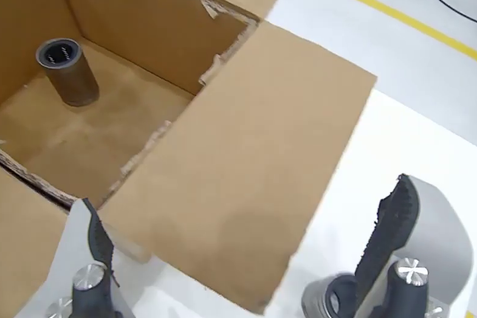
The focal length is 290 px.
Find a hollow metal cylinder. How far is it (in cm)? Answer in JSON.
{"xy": [60, 56], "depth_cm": 35.4}
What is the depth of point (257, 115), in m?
0.219
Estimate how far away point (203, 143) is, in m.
0.206
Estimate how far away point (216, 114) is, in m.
0.218
